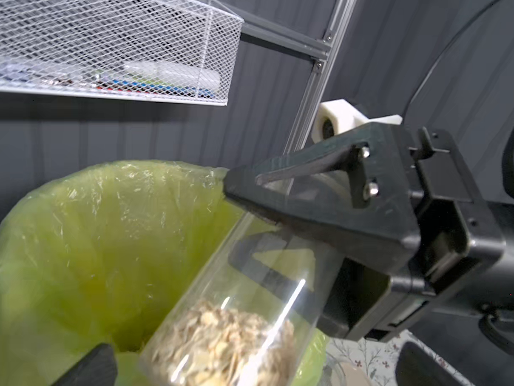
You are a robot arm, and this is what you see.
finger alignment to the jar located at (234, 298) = Left: 1 centimetre / up: 1 centimetre.
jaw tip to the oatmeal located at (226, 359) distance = 1 centimetre.
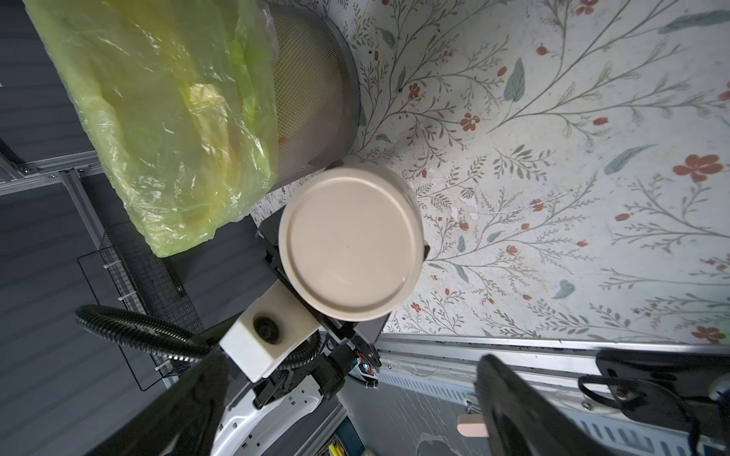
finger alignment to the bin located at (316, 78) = Left: 5 centimetres / up: 10 centimetres.
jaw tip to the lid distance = 6 centimetres.
